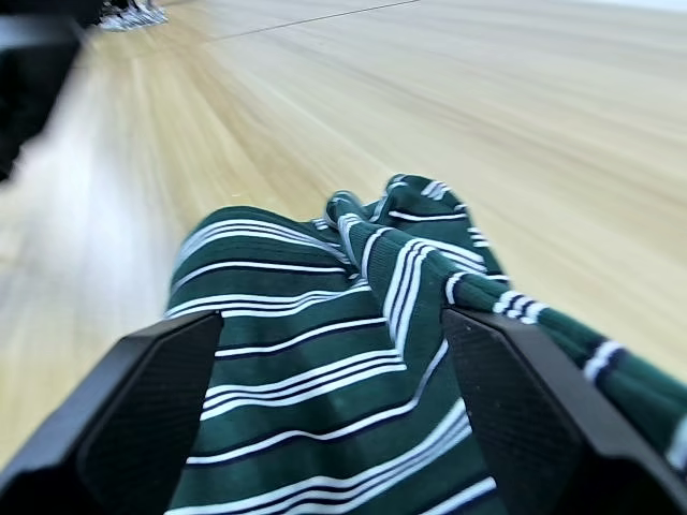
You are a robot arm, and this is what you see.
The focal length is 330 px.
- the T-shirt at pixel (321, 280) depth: 17 cm
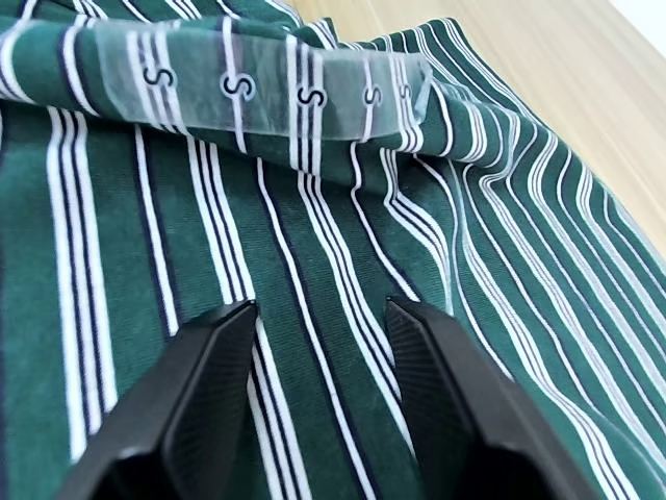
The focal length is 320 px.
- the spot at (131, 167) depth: 10 cm
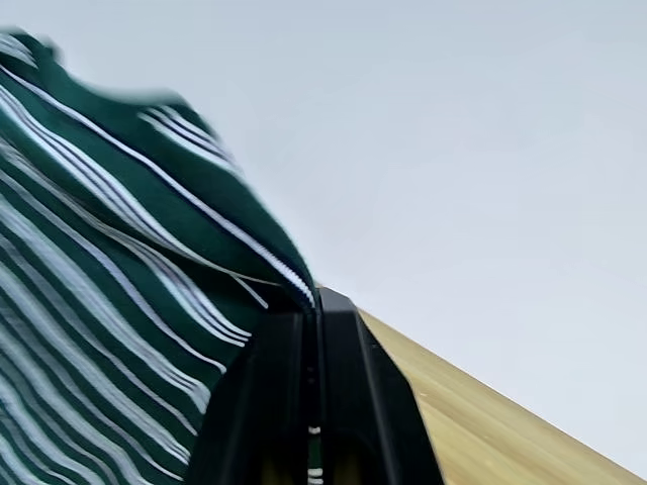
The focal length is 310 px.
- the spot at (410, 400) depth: 6 cm
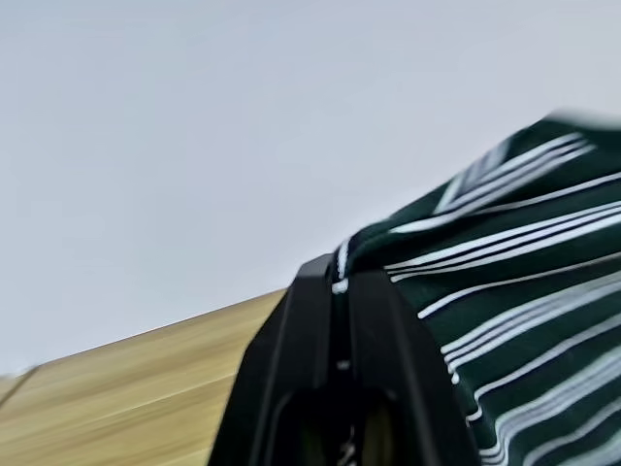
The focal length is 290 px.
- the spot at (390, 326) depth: 6 cm
